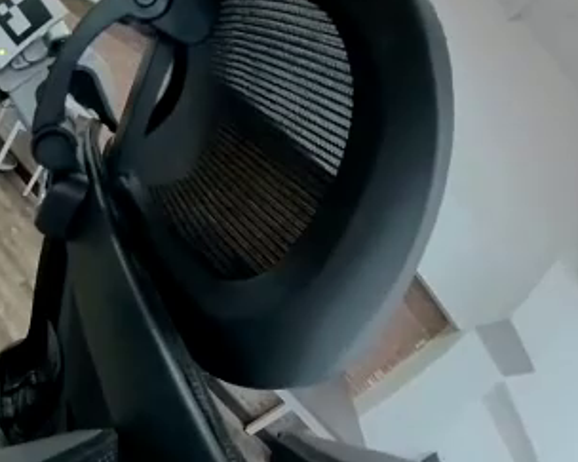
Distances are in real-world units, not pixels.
spatial distance pixel [404, 426] to pixel [111, 92] ... 2.02 m
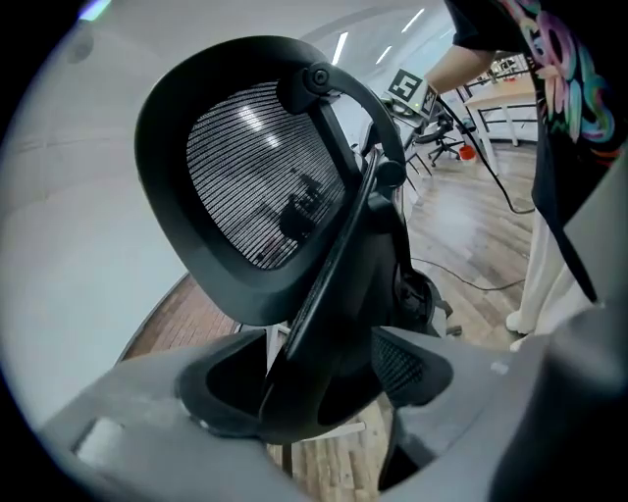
spatial distance pixel [185, 281] to pixel [194, 340] ... 0.59 m
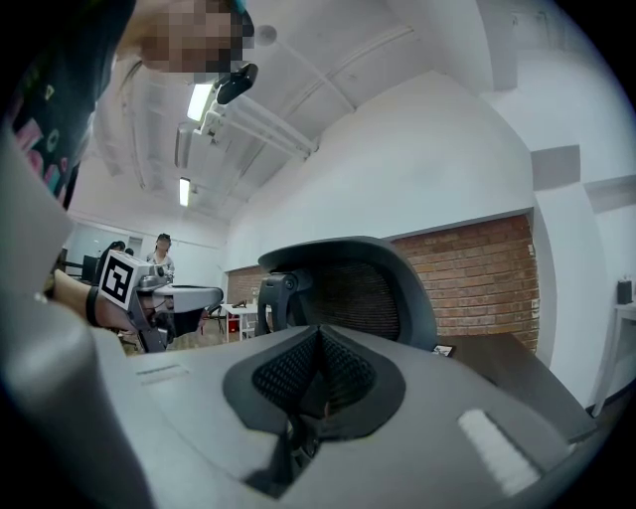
spatial distance pixel [407, 241] to pixel [283, 196] ... 1.83 m
